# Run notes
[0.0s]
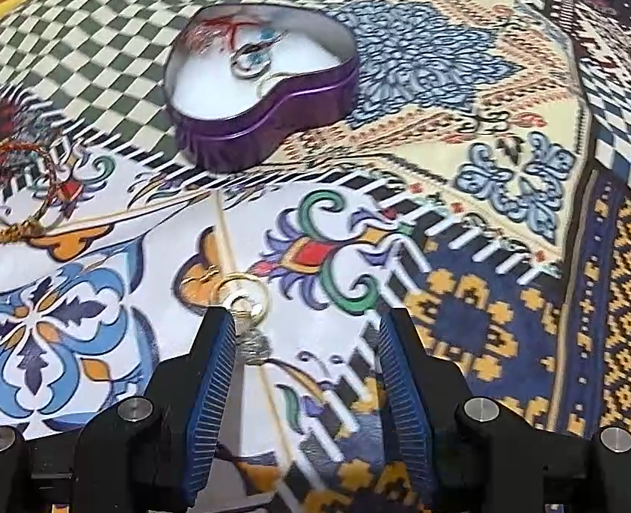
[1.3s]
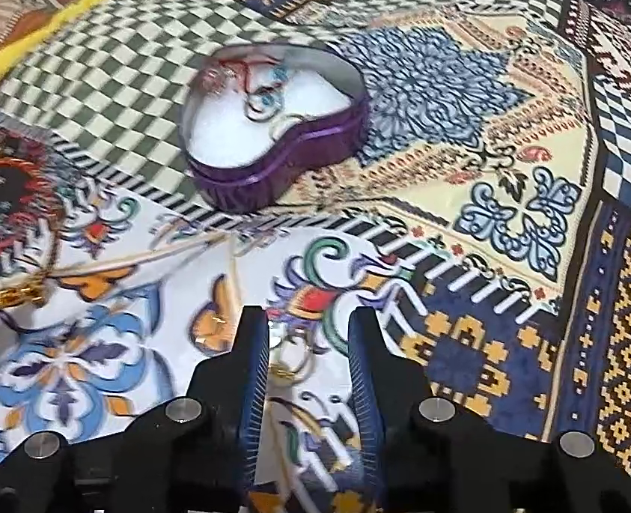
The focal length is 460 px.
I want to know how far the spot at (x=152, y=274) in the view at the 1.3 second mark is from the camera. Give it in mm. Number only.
210
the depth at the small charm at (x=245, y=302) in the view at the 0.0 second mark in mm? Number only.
148
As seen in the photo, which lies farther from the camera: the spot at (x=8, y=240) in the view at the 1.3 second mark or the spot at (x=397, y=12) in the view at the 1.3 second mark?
spot at (x=397, y=12) in the view at the 1.3 second mark
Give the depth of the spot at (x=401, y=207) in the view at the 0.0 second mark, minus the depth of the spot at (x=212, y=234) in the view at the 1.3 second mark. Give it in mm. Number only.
-56
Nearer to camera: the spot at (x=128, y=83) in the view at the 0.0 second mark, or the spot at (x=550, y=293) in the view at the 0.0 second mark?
spot at (x=550, y=293) in the view at the 0.0 second mark
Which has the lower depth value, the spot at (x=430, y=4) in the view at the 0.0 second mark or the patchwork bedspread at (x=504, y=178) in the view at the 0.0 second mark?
patchwork bedspread at (x=504, y=178) in the view at the 0.0 second mark
